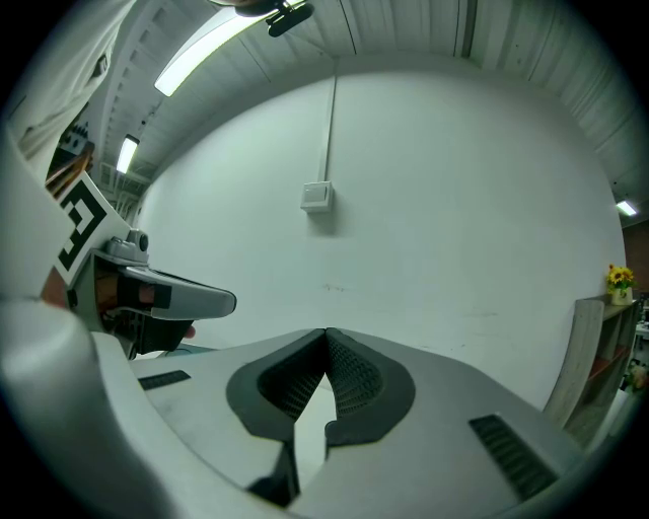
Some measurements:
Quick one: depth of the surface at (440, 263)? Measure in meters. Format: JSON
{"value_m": 0.347}

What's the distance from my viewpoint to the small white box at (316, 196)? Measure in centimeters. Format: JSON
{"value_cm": 43.3}

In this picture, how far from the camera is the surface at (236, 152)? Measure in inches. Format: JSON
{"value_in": 27.1}

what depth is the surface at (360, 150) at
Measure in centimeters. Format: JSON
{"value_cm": 45.6}

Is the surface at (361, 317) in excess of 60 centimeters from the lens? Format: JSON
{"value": false}

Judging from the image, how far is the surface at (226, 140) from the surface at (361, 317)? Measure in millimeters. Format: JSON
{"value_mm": 1268}

